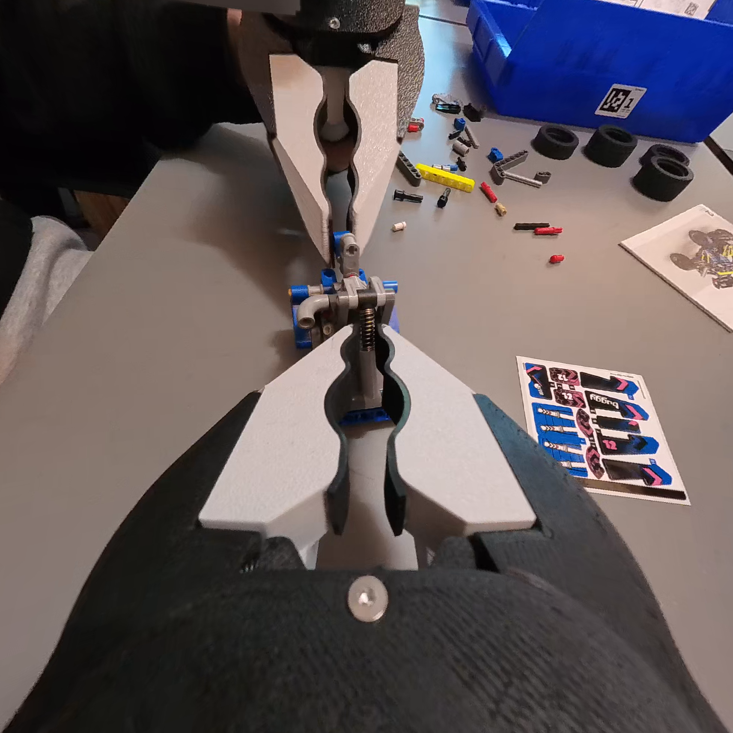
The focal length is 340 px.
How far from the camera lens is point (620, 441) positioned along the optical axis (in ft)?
0.651

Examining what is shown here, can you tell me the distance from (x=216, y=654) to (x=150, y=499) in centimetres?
3.4

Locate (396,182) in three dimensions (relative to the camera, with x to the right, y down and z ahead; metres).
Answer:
(0.026, -0.163, 0.298)

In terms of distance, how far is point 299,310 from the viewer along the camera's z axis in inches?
6.04

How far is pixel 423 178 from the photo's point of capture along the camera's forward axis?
1.004ft

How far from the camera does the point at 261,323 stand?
20.7cm

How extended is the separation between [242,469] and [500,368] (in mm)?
178

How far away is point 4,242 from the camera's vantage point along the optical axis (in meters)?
0.255

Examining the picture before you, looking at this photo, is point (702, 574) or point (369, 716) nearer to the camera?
point (369, 716)

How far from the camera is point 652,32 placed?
320 mm

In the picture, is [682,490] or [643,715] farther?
[682,490]

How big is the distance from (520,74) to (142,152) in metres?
0.376

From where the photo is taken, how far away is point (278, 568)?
5.7cm

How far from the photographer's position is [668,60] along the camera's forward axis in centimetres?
33.9

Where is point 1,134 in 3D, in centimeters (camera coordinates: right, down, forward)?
(-27.8, -17.7, 25.8)

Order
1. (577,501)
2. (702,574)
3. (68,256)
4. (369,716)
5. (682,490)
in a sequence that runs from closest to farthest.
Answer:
(369,716)
(577,501)
(702,574)
(682,490)
(68,256)

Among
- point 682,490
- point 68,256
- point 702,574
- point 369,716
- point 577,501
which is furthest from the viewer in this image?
point 68,256

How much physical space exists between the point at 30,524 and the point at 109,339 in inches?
3.60

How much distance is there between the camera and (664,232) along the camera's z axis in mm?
306

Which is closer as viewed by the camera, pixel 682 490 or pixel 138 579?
pixel 138 579

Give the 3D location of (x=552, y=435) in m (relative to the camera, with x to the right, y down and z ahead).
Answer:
(0.104, 0.038, 0.195)

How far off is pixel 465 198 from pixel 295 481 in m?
0.302

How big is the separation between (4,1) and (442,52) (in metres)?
0.468
